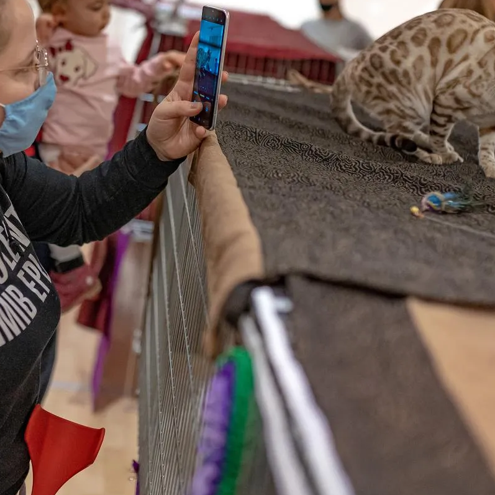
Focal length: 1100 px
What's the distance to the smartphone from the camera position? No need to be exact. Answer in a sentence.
Measured from the camera, the smartphone is 1.5 m away.
